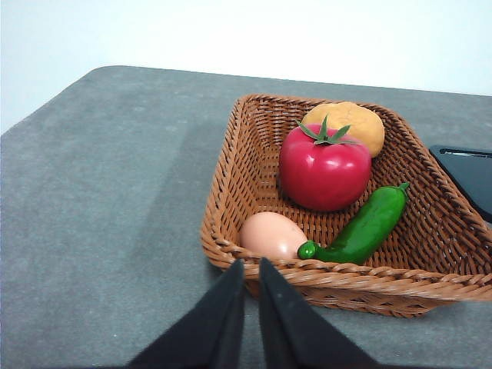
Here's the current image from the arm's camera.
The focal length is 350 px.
Q1. Gripper tips nearest to the egg near (270, 234) or the basket near (253, 161)?
A1. the egg

